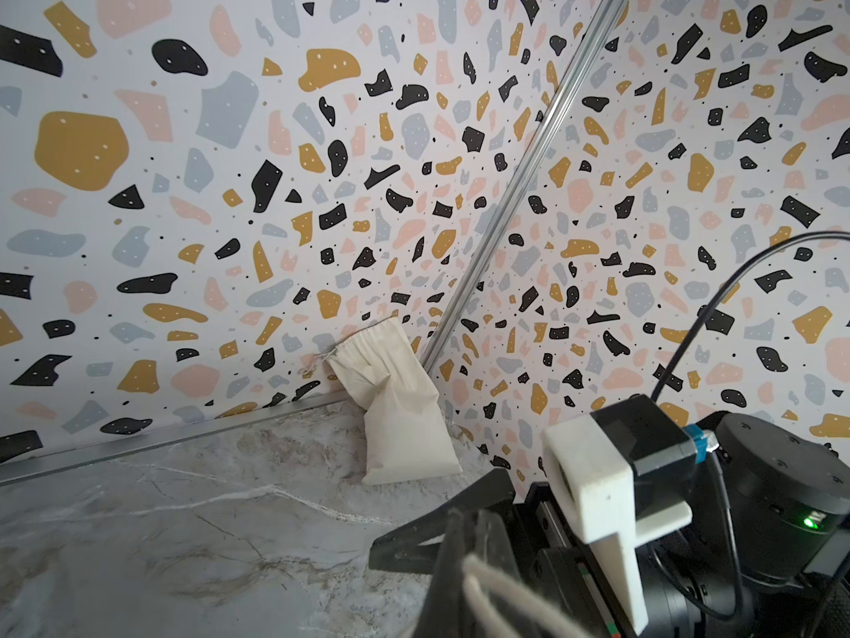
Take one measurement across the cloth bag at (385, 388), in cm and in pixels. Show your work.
Real size ≈ 26.9 cm
Edge pixels: (366, 328), (414, 479)
Size in the image = √((414 - 366)² + (479 - 328)²) = 158 px
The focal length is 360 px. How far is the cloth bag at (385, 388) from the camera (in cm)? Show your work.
Depth = focal length · real size / size in the image = 360 · 26.9 / 158 = 61.3 cm
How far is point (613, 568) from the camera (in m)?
0.130
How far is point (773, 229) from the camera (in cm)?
58.1
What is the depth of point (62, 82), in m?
0.270
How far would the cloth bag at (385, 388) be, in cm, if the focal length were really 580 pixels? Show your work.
Depth = focal length · real size / size in the image = 580 · 26.9 / 158 = 98.7 cm
